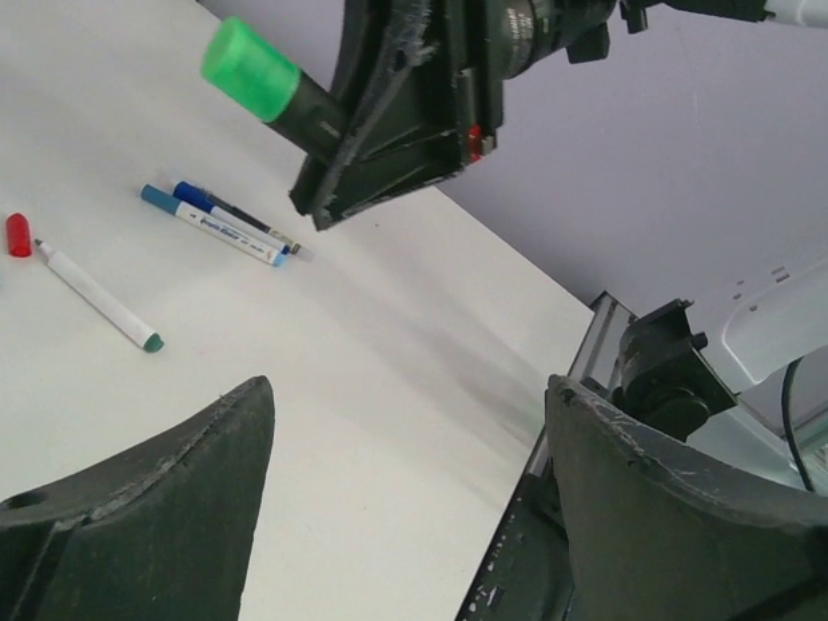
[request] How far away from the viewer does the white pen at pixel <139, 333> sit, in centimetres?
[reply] 36.0 cm from the camera.
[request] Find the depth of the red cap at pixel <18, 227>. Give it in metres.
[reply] It's 0.367 m away.
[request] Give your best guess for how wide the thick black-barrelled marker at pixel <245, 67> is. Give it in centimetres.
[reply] I'd say 2.5 cm.
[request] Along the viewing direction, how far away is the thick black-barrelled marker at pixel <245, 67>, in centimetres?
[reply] Depth: 21.3 cm.
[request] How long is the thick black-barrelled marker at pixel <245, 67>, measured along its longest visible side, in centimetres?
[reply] I make the thick black-barrelled marker at pixel <245, 67> about 6.2 cm.
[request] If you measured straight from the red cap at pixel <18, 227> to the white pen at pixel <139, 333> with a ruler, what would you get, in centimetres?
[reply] Best guess: 10.7 cm.
